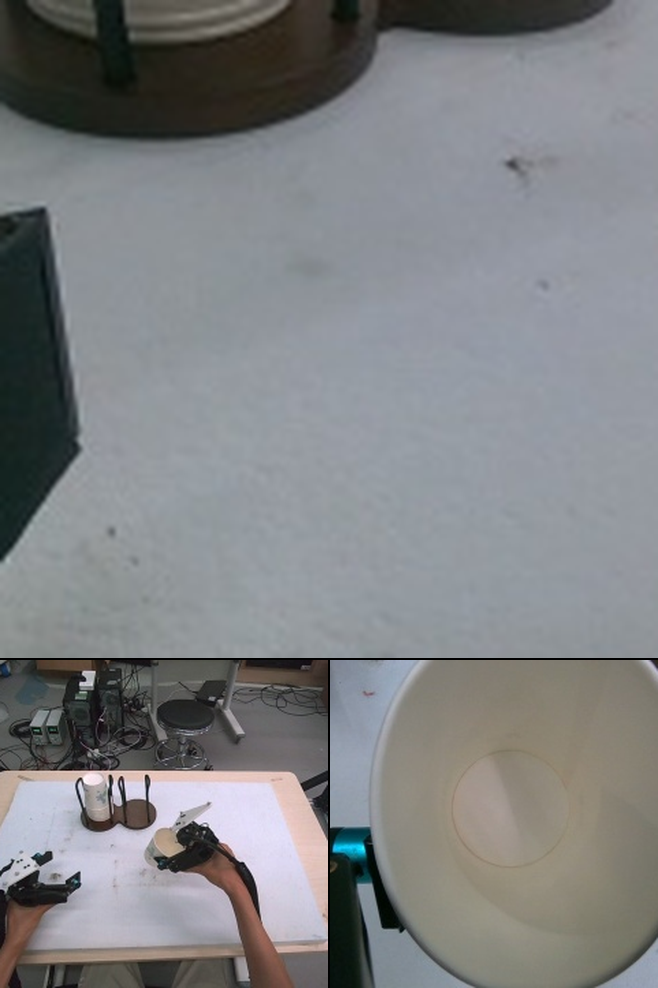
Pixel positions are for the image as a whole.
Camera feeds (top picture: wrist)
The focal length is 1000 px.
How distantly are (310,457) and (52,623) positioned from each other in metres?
0.044

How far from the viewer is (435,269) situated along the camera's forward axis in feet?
0.657

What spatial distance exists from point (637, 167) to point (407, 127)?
5.7 cm

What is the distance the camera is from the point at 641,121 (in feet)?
0.801

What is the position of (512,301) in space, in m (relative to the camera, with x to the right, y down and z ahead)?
(0.036, -0.005, 0.193)

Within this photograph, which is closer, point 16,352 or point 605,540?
point 16,352

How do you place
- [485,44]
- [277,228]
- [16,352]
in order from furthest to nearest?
[485,44]
[277,228]
[16,352]

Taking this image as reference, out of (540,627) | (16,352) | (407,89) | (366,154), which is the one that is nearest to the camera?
(16,352)

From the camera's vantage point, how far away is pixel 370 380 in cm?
17.7

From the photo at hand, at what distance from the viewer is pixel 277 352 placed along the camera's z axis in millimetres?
183

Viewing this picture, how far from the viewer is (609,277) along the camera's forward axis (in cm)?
19.7

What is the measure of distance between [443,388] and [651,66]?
14.3 cm

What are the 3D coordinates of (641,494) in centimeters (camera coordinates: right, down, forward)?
(5.0, 2.6, 15.7)

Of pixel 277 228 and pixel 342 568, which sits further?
pixel 277 228

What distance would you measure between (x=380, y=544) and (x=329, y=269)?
0.216ft

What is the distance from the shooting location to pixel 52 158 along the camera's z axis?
23.1cm

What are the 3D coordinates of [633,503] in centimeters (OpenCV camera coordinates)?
(4.8, 2.8, 15.6)

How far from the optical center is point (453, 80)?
0.260 metres

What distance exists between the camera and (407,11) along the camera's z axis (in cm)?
27.9

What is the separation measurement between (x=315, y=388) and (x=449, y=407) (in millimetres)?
23

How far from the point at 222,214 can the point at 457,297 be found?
5.5cm

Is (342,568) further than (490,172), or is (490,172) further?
(490,172)

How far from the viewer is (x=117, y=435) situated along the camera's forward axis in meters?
0.169
